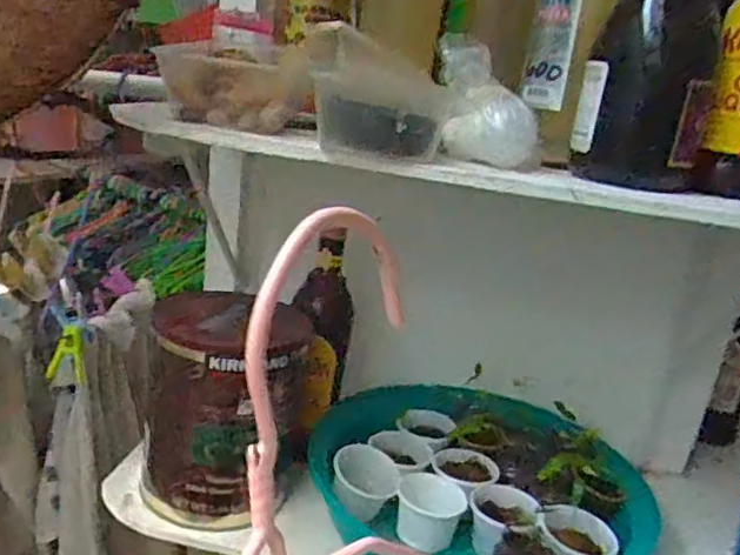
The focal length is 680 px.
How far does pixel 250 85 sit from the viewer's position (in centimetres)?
55.2

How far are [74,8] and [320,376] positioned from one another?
1.491 ft

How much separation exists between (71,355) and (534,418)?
1.719 ft

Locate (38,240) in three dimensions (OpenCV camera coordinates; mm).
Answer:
(-406, -45, 819)

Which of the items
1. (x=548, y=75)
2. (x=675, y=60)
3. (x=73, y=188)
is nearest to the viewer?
(x=675, y=60)

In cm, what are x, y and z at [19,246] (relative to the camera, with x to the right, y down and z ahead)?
(-42.5, -3.8, 81.1)

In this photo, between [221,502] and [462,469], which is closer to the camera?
[221,502]

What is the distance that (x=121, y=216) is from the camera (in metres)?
0.854

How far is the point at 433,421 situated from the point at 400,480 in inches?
5.32

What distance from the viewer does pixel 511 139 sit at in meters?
0.538

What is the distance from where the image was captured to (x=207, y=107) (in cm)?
54.5

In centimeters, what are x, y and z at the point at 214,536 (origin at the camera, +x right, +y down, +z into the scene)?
(-15.0, 25.0, 65.1)

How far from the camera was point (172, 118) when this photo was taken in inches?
21.33

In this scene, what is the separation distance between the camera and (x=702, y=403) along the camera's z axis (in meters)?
0.955

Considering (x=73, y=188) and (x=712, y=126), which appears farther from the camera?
(x=73, y=188)

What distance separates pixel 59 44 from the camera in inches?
17.88

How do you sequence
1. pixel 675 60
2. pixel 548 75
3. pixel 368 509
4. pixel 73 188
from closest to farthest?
1. pixel 675 60
2. pixel 548 75
3. pixel 368 509
4. pixel 73 188

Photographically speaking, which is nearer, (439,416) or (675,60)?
(675,60)

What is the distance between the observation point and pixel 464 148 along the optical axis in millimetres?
554

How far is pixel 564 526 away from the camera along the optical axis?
2.240 ft

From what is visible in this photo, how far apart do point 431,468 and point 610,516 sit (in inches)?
7.41

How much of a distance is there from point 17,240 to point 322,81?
505 millimetres
